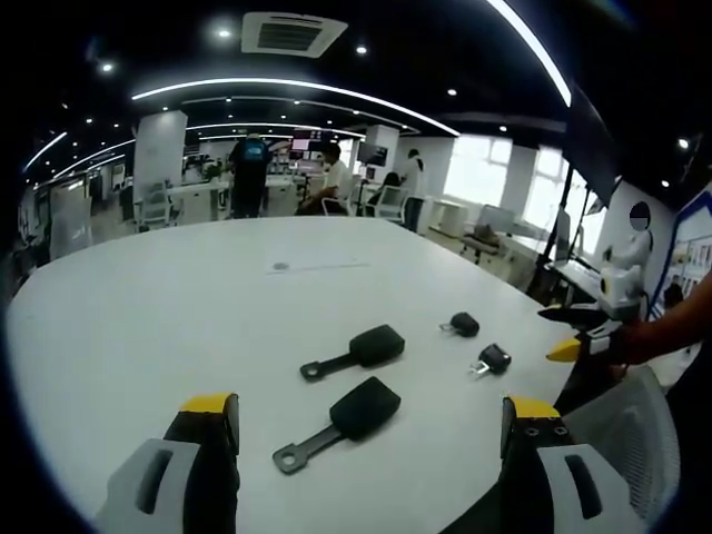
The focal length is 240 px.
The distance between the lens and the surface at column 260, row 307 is 40.8 cm.
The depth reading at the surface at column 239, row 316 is 37.2 cm.
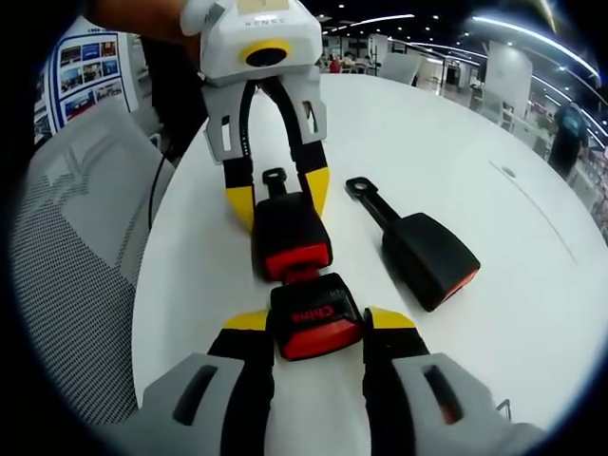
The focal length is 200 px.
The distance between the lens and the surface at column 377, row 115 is 41.5 cm.
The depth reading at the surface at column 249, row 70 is 9.9 cm.
